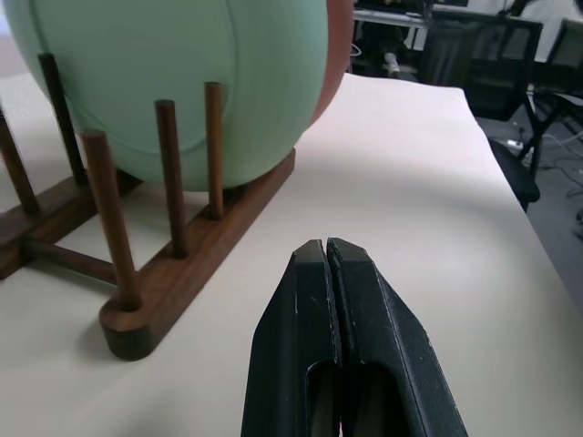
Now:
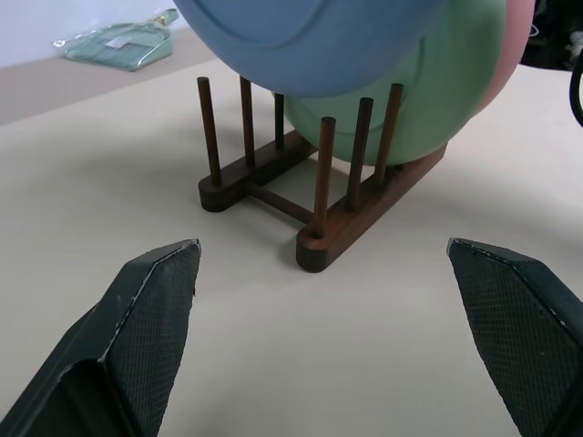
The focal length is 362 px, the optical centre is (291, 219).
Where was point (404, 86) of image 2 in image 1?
[221, 85]
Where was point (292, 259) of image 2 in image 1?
[103, 346]
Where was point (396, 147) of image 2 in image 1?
[231, 164]
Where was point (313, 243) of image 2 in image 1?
[125, 320]
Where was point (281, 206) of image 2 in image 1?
[81, 267]
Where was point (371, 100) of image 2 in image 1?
[171, 103]
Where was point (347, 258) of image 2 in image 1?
[187, 323]
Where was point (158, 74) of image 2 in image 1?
out of view
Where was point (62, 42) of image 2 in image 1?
out of view
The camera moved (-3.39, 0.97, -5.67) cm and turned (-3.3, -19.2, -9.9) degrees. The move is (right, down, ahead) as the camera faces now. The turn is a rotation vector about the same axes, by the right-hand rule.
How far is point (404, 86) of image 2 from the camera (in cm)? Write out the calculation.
Same point in image 1: (221, 85)
Lens distortion: small
Without the rotation = (221, 85) rotated by (3.3, 19.2, 9.9) degrees = (369, 61)
Disparity in x = 369 - 404 = -35 px
Pixels from centre = 369 - 291 = 78 px
Depth = (focal length × move right - pixels from centre × move ahead) / disparity = (362 × (-3.39) - 78 × (-5.67)) / (-35) = (-1227.18 - (-442.26)) / (-35) = -784.92 / (-35) = 22.4 cm
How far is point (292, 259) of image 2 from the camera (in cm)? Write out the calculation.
Same point in image 1: (103, 346)
Lens distortion: small
Without the rotation = (103, 346) rotated by (3.3, 19.2, 9.9) degrees = (225, 290)
Disparity in x = 225 - 292 = -67 px
Pixels from centre = 225 - 291 = -66 px
Depth = (focal length × move right - pixels from centre × move ahead) / disparity = (362 × (-3.39) - (-66) × (-5.67)) / (-67) = (-1227.18 - 374.22) / (-67) = -1601.4 / (-67) = 23.9 cm
